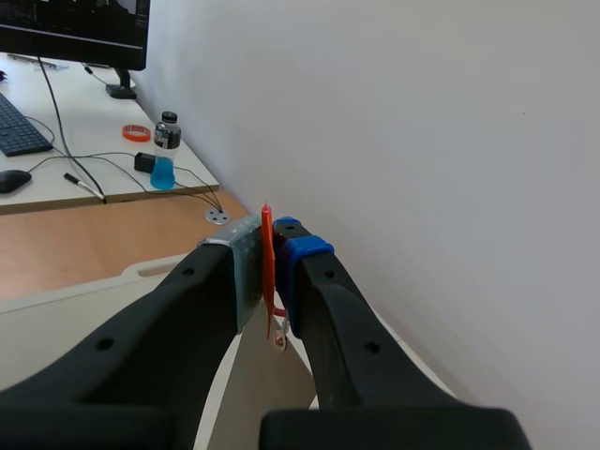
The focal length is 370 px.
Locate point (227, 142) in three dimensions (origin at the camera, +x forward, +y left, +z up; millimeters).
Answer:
(1141, 243, 249)

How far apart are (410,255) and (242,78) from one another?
686 millimetres

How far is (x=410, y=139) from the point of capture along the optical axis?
0.671 m

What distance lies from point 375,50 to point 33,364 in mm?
714

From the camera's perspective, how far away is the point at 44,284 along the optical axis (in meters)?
0.716

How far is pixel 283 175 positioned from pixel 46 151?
0.692 m

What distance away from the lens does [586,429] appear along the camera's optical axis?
1.720ft

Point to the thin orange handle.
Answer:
(269,281)

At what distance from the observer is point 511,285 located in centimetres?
57.4

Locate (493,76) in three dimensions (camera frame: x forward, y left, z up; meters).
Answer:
(0.550, -0.285, 0.222)

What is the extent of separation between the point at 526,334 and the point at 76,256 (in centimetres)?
87.9

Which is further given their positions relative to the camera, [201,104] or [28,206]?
[201,104]

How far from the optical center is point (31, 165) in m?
0.967

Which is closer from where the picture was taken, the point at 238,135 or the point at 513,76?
the point at 513,76

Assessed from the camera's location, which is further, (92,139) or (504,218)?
(92,139)

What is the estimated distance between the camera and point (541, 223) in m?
0.531

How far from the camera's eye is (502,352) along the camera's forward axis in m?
0.599

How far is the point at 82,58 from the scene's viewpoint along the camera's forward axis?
1.202 metres
